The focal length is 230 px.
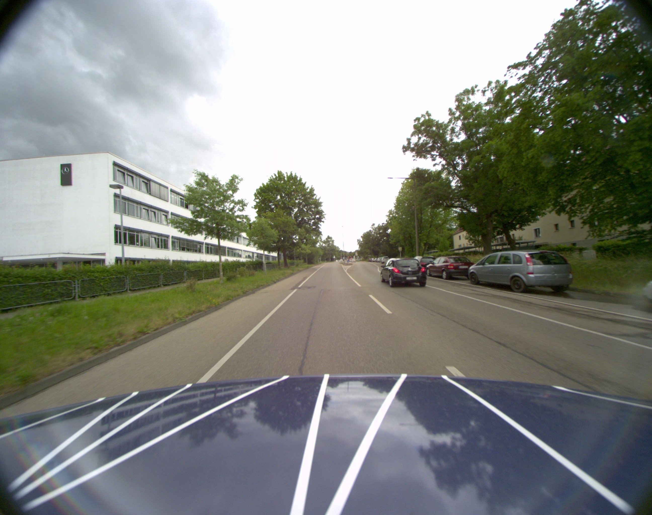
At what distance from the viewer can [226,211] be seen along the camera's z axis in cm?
1245

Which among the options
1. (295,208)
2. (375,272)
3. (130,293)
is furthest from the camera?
(295,208)

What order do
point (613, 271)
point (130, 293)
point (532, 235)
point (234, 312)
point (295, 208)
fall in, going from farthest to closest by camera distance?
point (532, 235) > point (295, 208) > point (130, 293) > point (613, 271) > point (234, 312)

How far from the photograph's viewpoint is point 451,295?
9.08 metres

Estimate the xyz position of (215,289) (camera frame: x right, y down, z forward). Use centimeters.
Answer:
(-539, 143, 1102)

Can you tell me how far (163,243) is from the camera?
3681 cm

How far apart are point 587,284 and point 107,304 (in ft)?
55.0

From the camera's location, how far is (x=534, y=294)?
8.96m

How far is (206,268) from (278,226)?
842 centimetres

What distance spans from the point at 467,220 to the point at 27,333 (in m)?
28.9

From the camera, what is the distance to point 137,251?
94.7 feet

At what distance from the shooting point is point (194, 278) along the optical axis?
18539 mm

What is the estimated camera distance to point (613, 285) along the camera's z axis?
27.0 ft

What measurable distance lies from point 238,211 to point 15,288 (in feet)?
27.6

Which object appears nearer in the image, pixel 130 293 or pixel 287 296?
pixel 287 296

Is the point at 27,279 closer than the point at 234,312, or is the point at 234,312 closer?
the point at 234,312

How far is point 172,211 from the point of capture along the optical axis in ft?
117

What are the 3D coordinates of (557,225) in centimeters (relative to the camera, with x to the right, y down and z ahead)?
(3073, -467, 3061)

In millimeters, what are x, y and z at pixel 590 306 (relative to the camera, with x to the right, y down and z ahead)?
(7649, 1361, 6654)

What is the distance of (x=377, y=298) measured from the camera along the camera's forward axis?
8997mm

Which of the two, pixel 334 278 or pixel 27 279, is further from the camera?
pixel 334 278

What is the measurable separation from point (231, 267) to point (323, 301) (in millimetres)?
19513

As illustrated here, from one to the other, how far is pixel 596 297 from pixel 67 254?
36.7 meters
